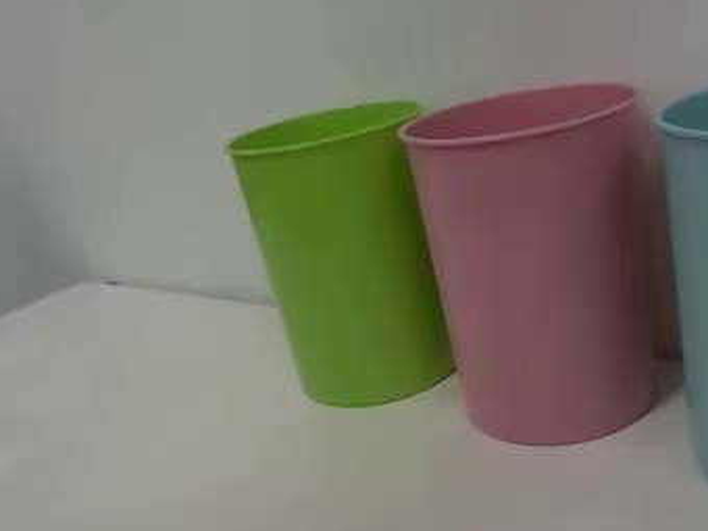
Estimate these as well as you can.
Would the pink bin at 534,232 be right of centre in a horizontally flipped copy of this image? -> no
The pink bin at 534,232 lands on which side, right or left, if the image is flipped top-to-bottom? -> right
